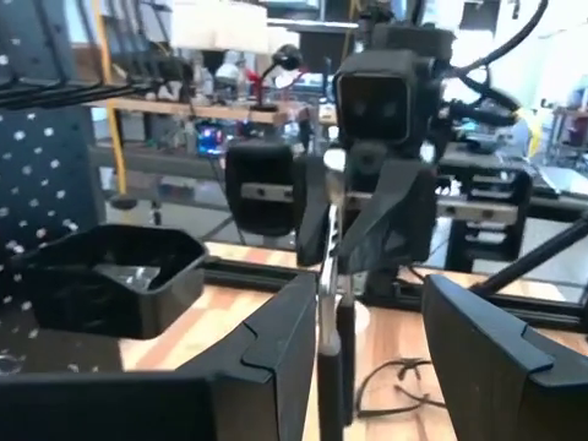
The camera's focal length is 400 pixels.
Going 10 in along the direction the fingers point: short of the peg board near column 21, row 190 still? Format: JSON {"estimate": false}
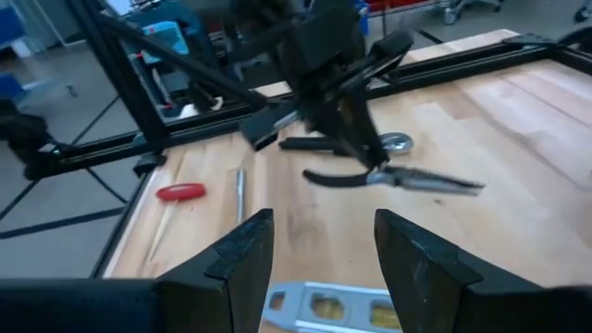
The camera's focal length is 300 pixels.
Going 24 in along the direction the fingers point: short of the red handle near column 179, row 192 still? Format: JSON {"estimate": false}
